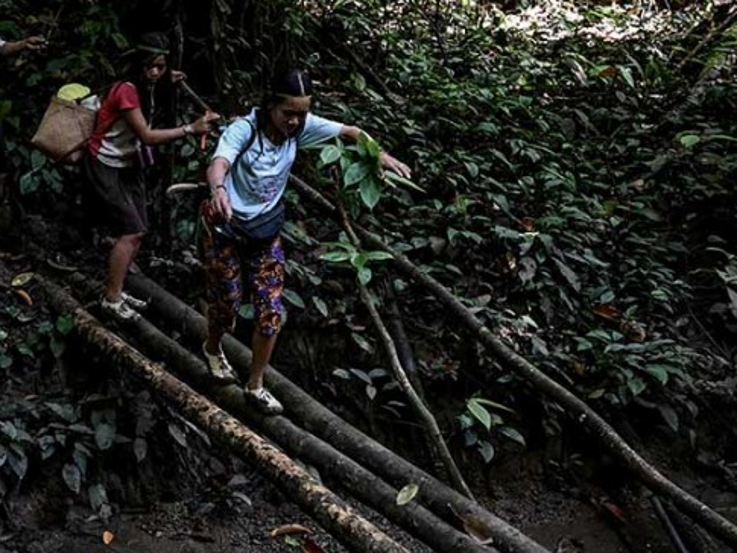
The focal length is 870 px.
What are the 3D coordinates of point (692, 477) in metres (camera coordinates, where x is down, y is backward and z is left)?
(1.55, -6.95, -2.47)

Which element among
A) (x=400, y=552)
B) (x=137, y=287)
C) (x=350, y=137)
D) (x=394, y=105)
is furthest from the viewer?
(x=394, y=105)

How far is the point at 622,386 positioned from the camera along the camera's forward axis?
22.3 ft

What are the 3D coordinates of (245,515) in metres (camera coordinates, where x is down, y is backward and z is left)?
(1.66, -5.95, 0.86)

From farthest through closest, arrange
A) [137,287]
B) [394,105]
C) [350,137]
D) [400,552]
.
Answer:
1. [394,105]
2. [137,287]
3. [350,137]
4. [400,552]

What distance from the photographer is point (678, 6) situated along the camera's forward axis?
1256 cm

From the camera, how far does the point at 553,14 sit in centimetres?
1209

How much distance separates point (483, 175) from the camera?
8475mm

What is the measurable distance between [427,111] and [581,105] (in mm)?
2062

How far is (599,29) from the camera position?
1187 centimetres

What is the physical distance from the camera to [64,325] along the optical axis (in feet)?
19.2

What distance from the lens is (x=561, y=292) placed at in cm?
747

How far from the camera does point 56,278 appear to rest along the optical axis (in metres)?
6.44

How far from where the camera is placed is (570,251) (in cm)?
786

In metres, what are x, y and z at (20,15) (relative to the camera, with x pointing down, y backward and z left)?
(-2.40, -7.73, 3.20)

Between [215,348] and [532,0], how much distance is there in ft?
28.9

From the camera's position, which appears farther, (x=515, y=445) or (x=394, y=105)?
(x=394, y=105)

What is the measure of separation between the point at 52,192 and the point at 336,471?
359cm

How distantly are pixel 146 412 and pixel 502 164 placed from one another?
4.53m

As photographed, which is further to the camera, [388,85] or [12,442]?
[388,85]

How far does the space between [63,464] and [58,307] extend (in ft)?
3.86

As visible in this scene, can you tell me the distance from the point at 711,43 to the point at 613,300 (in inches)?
209

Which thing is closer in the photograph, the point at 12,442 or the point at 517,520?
the point at 12,442
